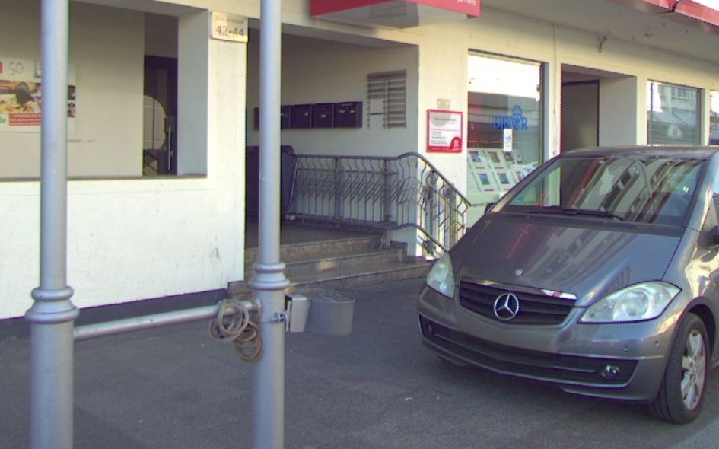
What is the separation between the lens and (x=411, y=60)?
9055mm

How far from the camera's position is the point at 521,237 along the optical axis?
504 centimetres

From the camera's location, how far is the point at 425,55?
29.6ft

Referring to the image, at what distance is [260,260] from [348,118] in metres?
2.68

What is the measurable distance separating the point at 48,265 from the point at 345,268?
11.2ft

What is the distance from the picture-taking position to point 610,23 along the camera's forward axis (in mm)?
11695

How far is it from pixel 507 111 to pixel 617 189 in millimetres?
3770

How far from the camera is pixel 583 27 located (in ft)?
38.7

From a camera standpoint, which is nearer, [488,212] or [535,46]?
[488,212]

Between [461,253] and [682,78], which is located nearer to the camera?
[461,253]

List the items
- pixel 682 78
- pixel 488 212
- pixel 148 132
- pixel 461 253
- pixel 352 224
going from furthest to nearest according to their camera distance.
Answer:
pixel 682 78 → pixel 352 224 → pixel 148 132 → pixel 488 212 → pixel 461 253

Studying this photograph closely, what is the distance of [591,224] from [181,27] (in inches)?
166

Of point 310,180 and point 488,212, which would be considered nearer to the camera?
point 488,212

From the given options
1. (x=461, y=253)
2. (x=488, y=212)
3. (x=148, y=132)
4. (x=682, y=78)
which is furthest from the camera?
(x=682, y=78)

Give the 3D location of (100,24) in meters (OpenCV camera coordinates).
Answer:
(-2.88, -2.12, 8.07)

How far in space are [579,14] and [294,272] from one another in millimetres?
5811

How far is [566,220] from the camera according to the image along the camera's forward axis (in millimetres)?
5044

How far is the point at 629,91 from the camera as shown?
44.1ft

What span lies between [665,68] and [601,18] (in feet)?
10.9

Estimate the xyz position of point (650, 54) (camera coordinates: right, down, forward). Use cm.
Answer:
(512, -290, 1348)

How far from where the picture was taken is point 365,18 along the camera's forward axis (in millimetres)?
8139

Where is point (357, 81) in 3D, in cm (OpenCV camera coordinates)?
(-2, -179, 974)

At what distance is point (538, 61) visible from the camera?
11281 millimetres
